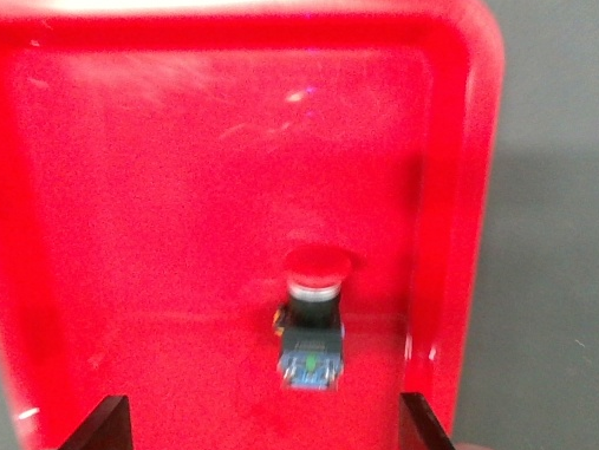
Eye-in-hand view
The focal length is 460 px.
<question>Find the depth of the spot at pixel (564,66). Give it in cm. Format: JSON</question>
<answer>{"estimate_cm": 22.9}</answer>
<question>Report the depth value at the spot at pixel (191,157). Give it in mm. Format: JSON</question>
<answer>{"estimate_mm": 249}</answer>
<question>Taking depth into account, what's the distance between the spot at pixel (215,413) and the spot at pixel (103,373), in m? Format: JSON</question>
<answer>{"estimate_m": 0.079}</answer>
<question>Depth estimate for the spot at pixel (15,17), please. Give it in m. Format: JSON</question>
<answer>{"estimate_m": 0.209}</answer>
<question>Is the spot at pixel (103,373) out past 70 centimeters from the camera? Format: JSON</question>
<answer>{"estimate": false}</answer>
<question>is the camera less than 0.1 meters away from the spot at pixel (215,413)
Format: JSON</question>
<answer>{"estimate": false}</answer>
